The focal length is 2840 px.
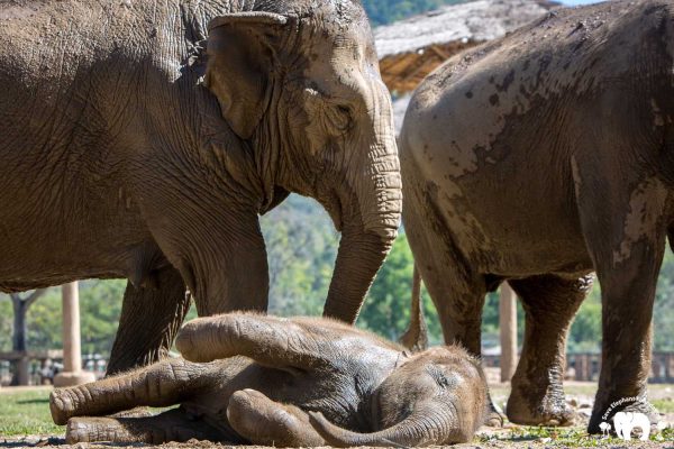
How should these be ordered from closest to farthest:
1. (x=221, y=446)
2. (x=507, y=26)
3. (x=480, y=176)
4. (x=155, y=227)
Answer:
(x=221, y=446), (x=155, y=227), (x=480, y=176), (x=507, y=26)

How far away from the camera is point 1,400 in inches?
1366

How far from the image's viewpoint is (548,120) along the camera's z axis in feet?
57.5

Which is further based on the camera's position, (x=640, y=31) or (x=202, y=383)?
(x=640, y=31)

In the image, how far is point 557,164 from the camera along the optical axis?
57.0 feet

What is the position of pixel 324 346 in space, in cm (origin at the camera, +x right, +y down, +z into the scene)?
(-5, 50, 1167)

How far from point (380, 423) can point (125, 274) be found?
4829 mm

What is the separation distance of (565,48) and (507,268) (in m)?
2.18

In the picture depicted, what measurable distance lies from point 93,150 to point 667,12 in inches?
135

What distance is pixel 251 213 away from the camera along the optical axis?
1520 centimetres

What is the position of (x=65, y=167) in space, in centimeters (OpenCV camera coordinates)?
(-148, -31, 1555)

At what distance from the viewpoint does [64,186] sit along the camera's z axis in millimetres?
15594

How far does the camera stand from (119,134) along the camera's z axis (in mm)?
15281

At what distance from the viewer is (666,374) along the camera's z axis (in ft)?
250

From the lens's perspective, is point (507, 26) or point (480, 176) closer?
point (480, 176)

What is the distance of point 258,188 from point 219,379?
3.11 meters

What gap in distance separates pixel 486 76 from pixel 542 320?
2.79 meters

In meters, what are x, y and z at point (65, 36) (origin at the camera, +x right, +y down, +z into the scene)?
(-1.48, -1.03, 15.52)

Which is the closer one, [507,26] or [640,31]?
[640,31]

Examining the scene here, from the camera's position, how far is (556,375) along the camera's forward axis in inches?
824

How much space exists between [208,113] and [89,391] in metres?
3.12

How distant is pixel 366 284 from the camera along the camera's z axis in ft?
49.2

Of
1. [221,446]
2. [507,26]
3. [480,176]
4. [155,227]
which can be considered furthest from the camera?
[507,26]
